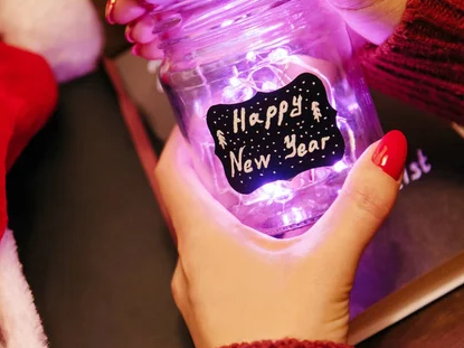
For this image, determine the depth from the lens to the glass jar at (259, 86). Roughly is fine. About 42 cm.
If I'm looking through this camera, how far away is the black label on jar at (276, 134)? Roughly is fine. About 40 cm.
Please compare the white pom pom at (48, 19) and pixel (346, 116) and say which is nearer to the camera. Pixel (346, 116).
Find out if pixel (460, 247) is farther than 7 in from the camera Yes.
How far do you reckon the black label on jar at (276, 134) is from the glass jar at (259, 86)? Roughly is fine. About 3 cm.
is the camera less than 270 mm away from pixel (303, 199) No.
